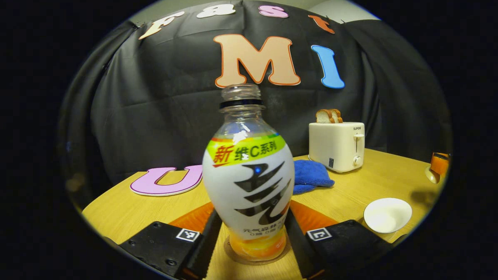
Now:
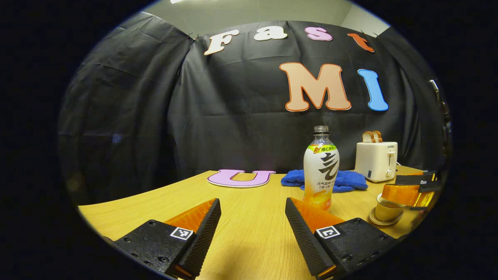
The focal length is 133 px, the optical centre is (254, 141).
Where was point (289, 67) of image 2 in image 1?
[226, 39]
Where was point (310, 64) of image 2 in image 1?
[254, 37]
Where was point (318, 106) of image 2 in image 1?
[258, 80]
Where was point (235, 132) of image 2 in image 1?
[158, 121]
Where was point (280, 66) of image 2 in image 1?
[215, 38]
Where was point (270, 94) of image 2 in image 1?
[199, 71]
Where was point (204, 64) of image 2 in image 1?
[135, 48]
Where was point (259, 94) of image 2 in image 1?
[185, 71]
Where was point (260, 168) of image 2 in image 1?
[193, 161]
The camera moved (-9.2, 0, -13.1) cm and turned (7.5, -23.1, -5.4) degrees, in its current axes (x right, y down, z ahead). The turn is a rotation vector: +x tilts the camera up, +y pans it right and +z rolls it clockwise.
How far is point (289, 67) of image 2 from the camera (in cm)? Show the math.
Match in image 1: (226, 39)
Lens distortion: too large to triangulate
Depth ~ 64.0 cm
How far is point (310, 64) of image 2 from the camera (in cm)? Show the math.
Match in image 1: (254, 37)
Lens distortion: too large to triangulate
Depth ~ 62.2 cm
